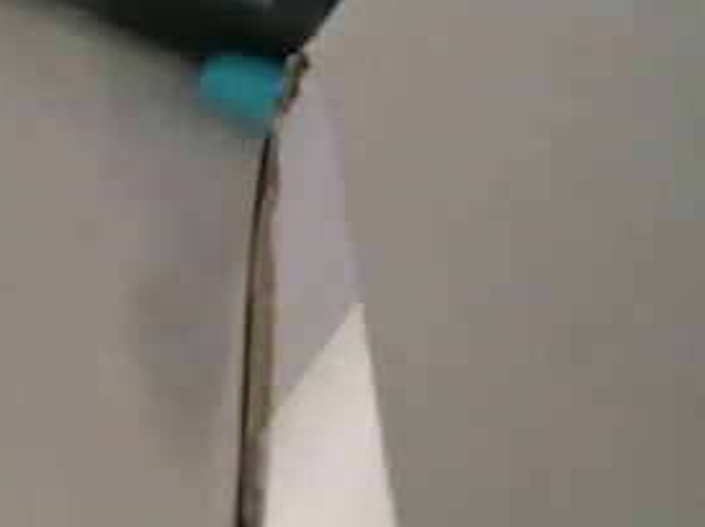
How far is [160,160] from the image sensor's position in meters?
0.422

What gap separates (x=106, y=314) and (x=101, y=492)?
0.222 feet

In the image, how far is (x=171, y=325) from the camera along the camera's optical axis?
39.7 centimetres

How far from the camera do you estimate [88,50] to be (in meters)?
0.421

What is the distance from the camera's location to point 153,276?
1.313 ft

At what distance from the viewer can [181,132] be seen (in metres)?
0.433

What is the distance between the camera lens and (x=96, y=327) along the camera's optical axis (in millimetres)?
378

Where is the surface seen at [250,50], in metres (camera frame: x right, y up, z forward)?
(-0.045, 0.094, 0.439)

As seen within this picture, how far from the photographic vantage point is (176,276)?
0.406 meters

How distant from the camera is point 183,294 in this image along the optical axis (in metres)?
0.405

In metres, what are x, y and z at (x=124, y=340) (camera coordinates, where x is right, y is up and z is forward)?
(-0.088, -0.030, 0.383)

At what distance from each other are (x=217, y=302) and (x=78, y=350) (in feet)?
0.215

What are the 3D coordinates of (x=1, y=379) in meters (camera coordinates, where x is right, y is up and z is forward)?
(-0.125, -0.042, 0.350)

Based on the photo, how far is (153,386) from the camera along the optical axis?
0.383m
